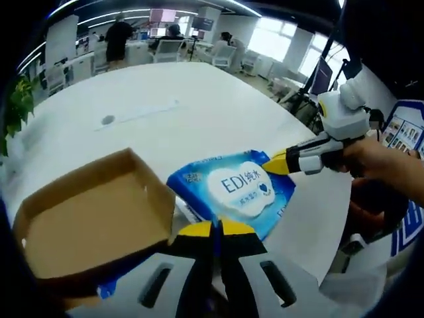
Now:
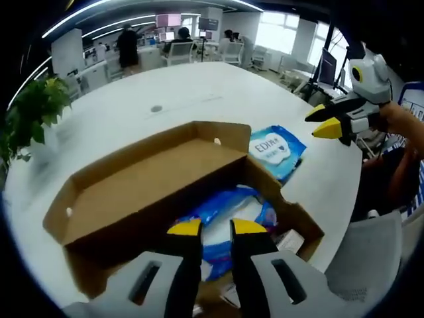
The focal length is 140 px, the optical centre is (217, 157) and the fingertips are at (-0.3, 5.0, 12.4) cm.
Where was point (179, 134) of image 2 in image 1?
[116, 165]
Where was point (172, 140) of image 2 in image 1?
[109, 172]
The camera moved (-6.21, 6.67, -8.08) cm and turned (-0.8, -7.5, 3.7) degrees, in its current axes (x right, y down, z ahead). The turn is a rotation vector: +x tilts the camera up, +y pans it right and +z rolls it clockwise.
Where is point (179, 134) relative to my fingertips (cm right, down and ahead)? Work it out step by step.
Same point in image 1: (116, 165)
Lens distortion: too large to triangulate
Depth: about 28.1 cm
Right of the camera: about -7.7 cm
Down from the camera: about -4.8 cm
Offset = (right, down, depth) - fingertips = (-7.7, -4.8, 28.1) - (-0.3, 5.0, 12.4) = (-7.4, -9.8, 15.7) cm
Between the fingers? no
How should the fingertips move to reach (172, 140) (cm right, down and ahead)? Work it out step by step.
Same point in image 1: (109, 172)
Lens distortion: too large to triangulate
Depth: about 27.5 cm
Right of the camera: about -9.1 cm
Down from the camera: about -3.6 cm
Offset = (right, down, depth) - fingertips = (-9.1, -3.6, 27.5) - (-0.3, 5.0, 12.4) = (-8.8, -8.6, 15.1) cm
Between the fingers? no
